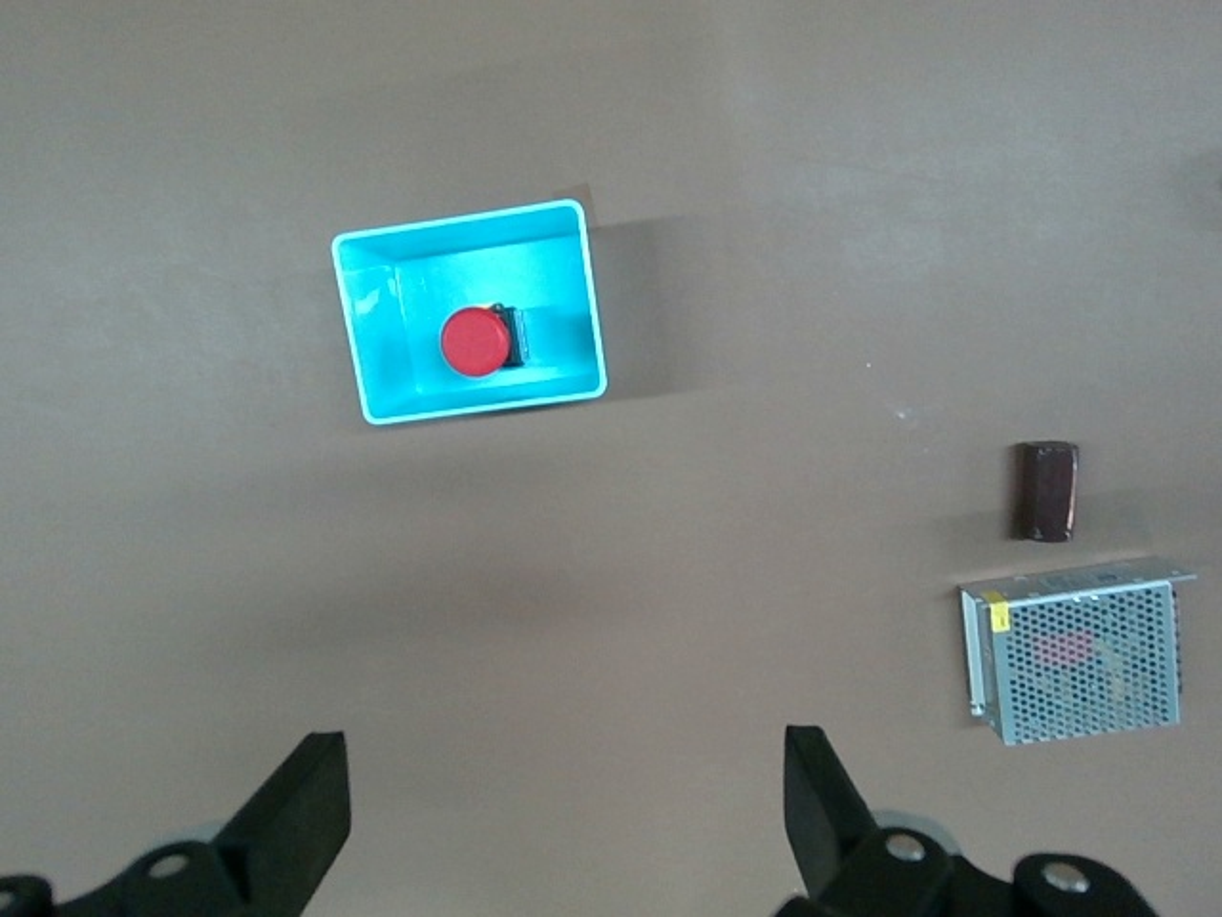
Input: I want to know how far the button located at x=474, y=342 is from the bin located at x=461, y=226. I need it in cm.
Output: 7 centimetres.
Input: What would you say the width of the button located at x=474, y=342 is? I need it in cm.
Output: 4 centimetres.
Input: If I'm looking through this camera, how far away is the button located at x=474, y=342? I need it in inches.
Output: 17 inches.
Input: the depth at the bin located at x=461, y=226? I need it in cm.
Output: 42 centimetres.
